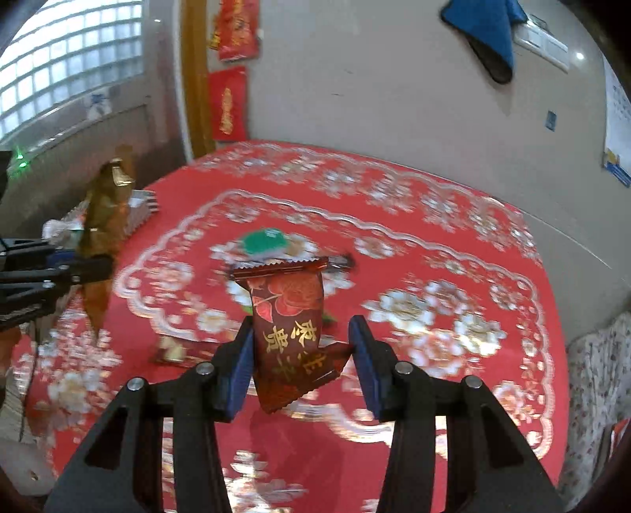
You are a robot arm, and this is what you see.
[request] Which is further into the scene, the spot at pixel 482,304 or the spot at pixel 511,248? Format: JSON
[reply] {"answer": "spot at pixel 511,248"}
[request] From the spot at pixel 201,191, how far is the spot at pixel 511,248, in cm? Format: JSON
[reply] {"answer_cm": 59.1}
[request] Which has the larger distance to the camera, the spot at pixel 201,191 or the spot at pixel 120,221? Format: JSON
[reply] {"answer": "spot at pixel 201,191"}
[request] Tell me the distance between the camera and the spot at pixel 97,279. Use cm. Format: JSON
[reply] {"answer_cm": 14.4}
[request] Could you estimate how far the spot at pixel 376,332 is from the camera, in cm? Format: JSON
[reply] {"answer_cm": 21.9}
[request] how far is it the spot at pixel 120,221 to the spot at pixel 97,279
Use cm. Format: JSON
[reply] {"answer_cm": 5.2}
